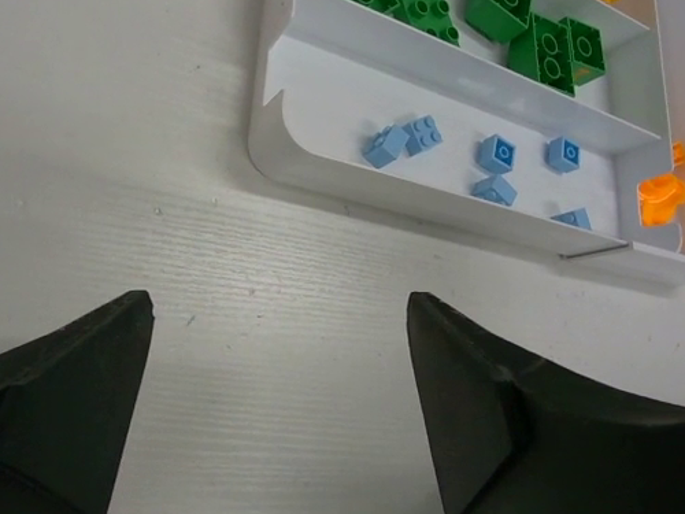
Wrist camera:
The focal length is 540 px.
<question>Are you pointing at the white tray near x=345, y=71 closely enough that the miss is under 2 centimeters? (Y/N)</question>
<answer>N</answer>
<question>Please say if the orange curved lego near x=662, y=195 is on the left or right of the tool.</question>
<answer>For the orange curved lego near x=662, y=195, it's right.</answer>
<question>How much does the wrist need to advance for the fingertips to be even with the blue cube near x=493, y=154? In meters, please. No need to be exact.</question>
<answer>0.14 meters ahead.</answer>
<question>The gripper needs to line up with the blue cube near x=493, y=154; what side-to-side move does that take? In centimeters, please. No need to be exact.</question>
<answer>Best guess: 11 centimeters right.</answer>
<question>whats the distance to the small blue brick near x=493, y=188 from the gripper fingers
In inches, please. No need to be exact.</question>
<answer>It measures 7 inches.</answer>
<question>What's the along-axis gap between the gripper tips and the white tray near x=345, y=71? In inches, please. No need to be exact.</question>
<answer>The white tray near x=345, y=71 is 6 inches ahead.</answer>
